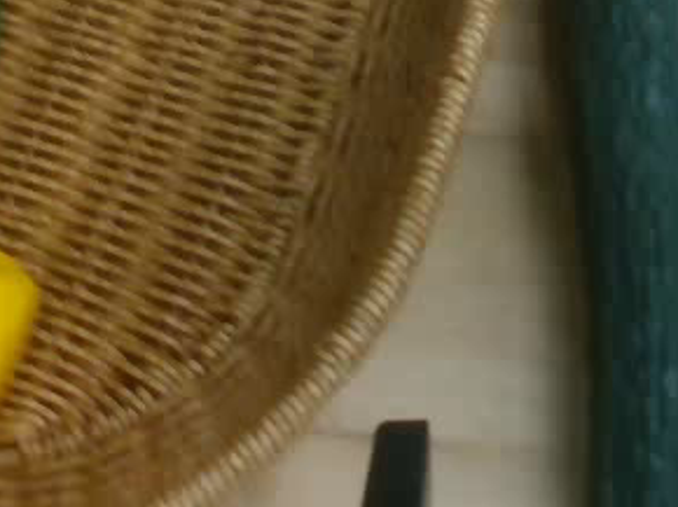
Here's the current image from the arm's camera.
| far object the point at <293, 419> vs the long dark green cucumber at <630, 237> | the long dark green cucumber at <630, 237> |
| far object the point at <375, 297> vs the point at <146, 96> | the point at <146, 96> |
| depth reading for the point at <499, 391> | 0.399 m |
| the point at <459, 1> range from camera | 0.370 m |
